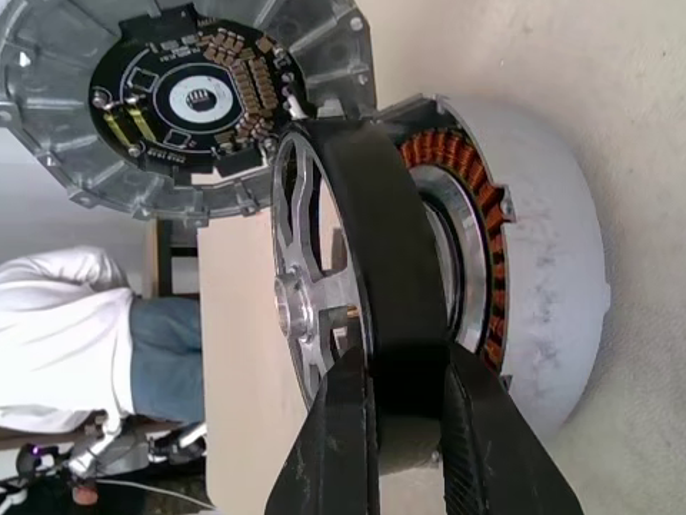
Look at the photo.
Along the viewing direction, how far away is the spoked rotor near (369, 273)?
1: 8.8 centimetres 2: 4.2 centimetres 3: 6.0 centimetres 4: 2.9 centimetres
1
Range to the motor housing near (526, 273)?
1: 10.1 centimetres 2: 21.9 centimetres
1
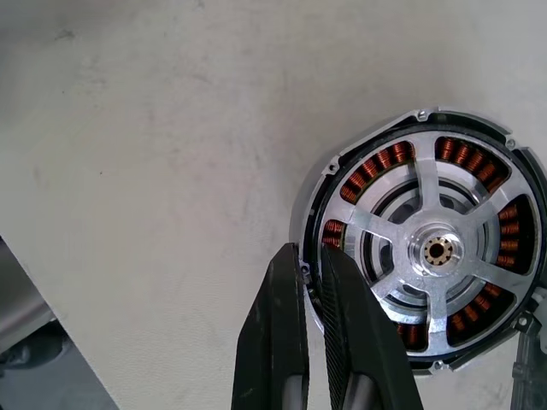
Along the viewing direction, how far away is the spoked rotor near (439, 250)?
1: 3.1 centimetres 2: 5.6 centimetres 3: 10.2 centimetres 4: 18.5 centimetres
3
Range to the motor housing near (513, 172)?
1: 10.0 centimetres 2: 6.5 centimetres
1
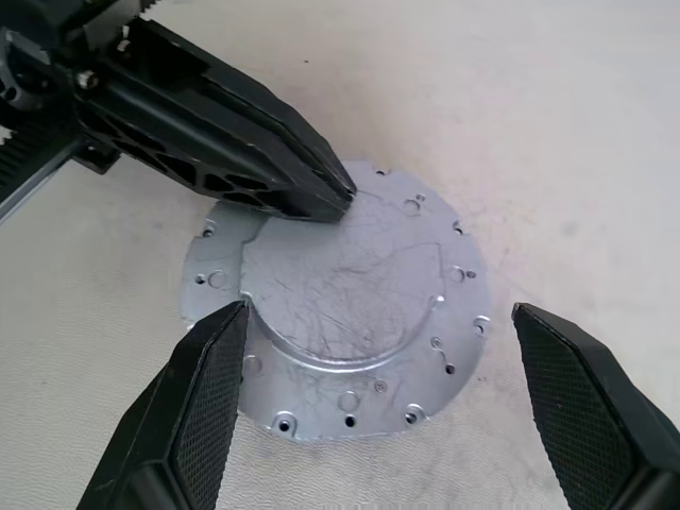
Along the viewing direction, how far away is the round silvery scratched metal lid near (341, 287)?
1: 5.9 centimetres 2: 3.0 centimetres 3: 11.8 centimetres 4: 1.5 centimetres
3
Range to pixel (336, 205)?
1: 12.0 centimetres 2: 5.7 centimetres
1
